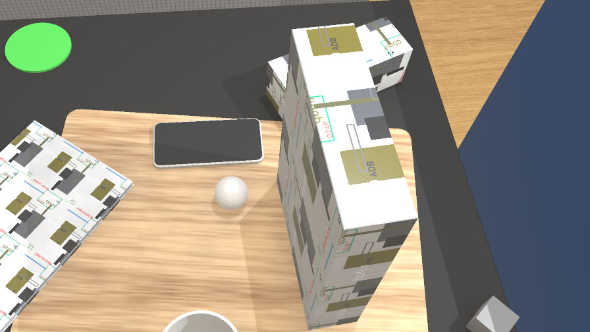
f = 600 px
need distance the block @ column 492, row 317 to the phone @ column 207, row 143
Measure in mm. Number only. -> 422
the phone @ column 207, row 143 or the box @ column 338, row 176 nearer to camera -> box
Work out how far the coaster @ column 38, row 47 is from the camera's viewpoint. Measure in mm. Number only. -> 881
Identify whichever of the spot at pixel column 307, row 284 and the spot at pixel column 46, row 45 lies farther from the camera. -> spot at pixel column 46, row 45
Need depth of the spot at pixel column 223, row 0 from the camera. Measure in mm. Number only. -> 1205
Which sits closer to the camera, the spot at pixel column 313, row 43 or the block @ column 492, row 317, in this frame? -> spot at pixel column 313, row 43
